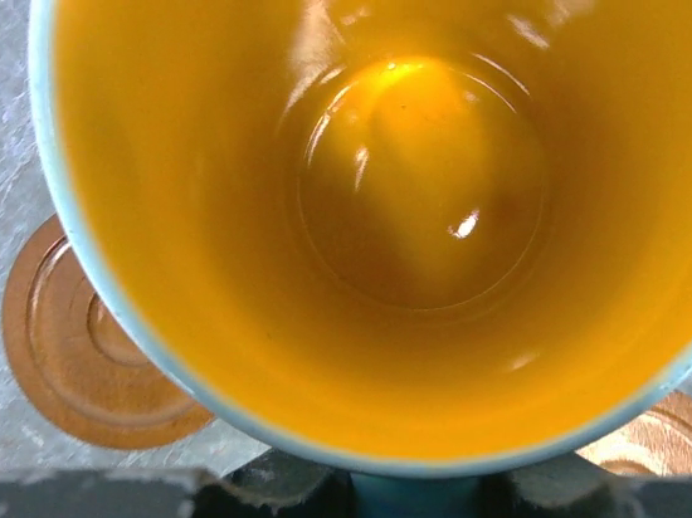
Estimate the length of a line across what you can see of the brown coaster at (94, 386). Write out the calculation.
Real size ≈ 9.5 cm
Edges: (12, 269), (151, 446)
Apparent size = √((151 − 12)² + (446 − 269)²) = 225 px
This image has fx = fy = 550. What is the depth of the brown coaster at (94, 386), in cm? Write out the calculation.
Distance from the camera = focal length × real size ÷ apparent size = 550 × 9.5 ÷ 225 = 23.2 cm
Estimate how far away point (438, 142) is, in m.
0.146
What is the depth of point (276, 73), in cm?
12.0
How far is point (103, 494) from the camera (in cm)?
3.4
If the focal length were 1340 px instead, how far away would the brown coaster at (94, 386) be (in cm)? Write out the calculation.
Distance from the camera = focal length × real size ÷ apparent size = 1340 × 9.5 ÷ 225 = 56.6 cm
